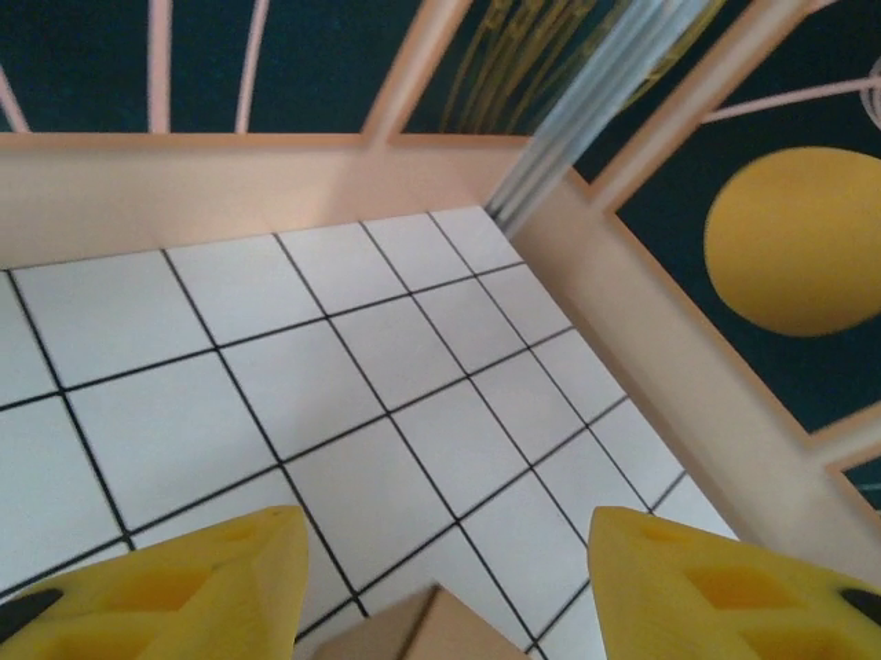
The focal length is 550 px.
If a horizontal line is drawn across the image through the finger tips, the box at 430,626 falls below it.
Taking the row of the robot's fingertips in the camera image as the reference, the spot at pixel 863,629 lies below it.
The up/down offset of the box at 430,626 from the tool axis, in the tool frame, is 5 inches down.
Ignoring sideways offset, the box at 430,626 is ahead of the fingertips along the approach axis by 3 inches.
